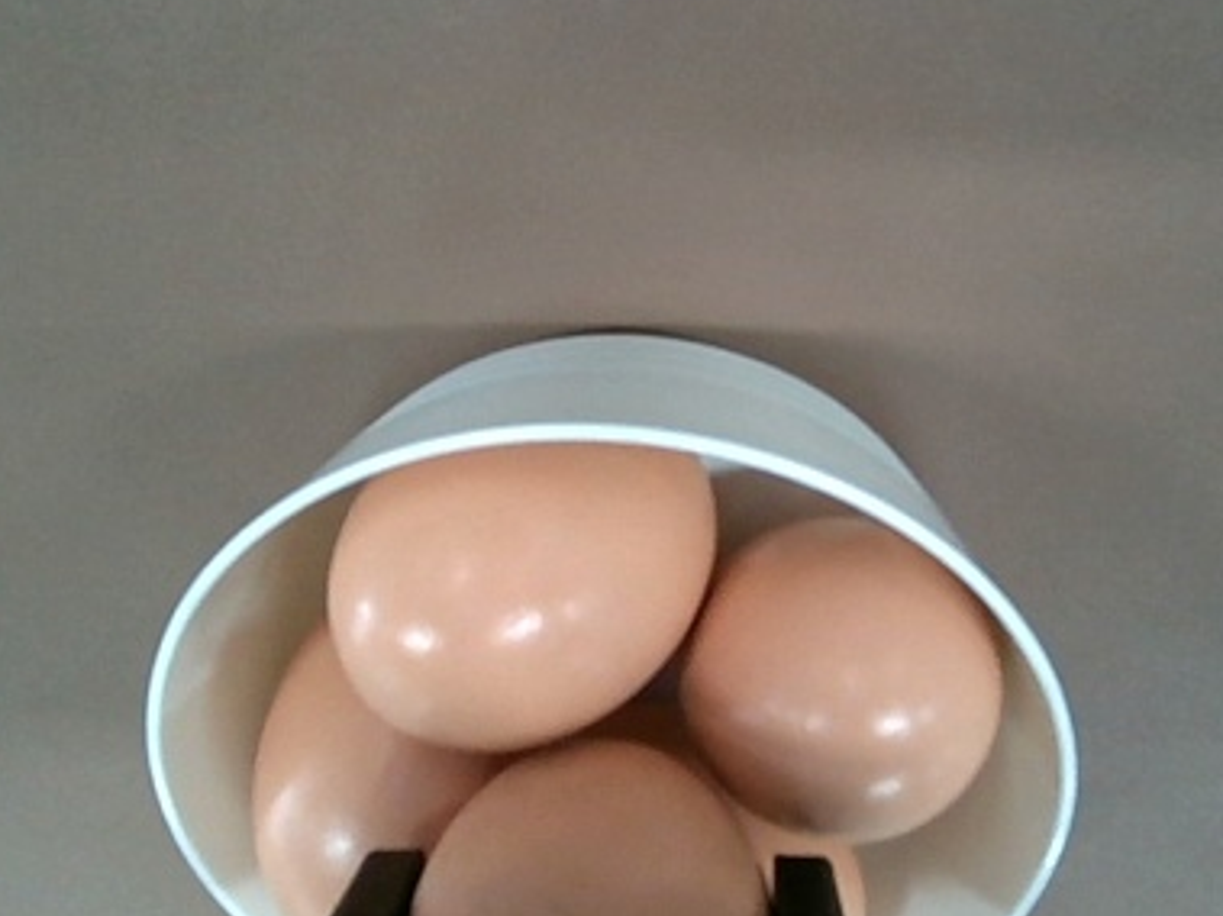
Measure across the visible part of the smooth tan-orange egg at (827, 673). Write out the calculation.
True size ≈ 3.9 cm
Endpoints: (706, 607), (983, 760)
Size in pixels = √((983 − 706)² + (760 − 607)²) = 316 px
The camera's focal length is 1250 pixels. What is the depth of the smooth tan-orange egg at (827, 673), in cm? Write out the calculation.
Distance from the camera = focal length × true size ÷ size in pixels = 1250 × 3.9 ÷ 316 = 15.4 cm
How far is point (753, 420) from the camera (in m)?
0.15
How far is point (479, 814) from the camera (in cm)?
14.4
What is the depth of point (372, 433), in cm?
15.3
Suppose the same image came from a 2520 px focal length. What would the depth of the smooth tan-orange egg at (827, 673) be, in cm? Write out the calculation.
Distance from the camera = focal length × true size ÷ size in pixels = 2520 × 3.9 ÷ 316 = 31.1 cm
